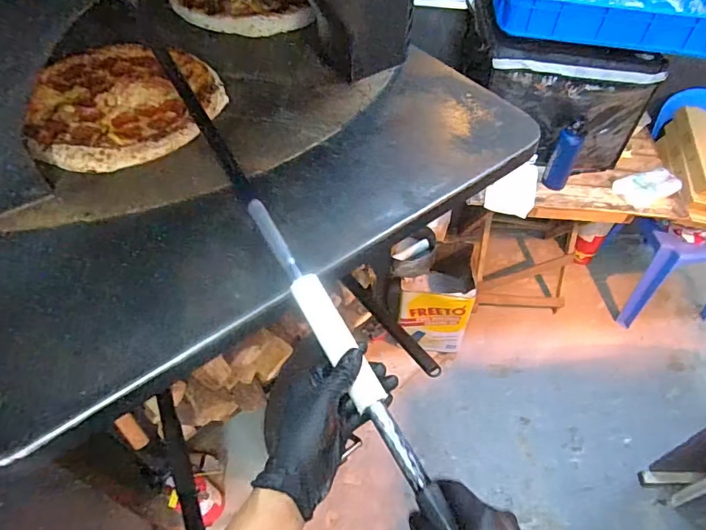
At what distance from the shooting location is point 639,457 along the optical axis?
4.831 ft

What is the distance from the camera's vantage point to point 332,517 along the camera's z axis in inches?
56.95

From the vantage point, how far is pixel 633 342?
170.8 cm

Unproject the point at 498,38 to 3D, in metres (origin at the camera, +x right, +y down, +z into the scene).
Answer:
(0.365, -0.568, 1.143)

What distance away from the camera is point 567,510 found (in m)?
1.371

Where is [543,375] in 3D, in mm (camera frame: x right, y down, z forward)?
(692, 401, 1669)

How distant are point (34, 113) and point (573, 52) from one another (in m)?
1.107

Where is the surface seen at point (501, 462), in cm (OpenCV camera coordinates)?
(47.0, 61.8, 147.3)

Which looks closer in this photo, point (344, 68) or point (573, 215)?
point (344, 68)

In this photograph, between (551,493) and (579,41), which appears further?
(551,493)

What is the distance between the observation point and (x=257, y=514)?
1.363ft

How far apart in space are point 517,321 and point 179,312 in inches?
57.12

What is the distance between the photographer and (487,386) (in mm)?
1630

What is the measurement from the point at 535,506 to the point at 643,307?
851 millimetres

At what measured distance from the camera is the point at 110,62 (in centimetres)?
81.7

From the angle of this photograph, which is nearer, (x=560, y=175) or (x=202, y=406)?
(x=202, y=406)

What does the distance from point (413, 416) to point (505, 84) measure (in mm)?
1062

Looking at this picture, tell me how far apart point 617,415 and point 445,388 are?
622mm

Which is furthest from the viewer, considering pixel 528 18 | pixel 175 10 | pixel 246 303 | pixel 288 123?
pixel 528 18

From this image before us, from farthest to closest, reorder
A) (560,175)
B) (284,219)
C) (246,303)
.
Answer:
(560,175) > (284,219) > (246,303)

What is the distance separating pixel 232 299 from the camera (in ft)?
1.805

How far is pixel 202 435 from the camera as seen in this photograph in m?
1.447

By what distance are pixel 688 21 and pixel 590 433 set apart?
4.170 ft
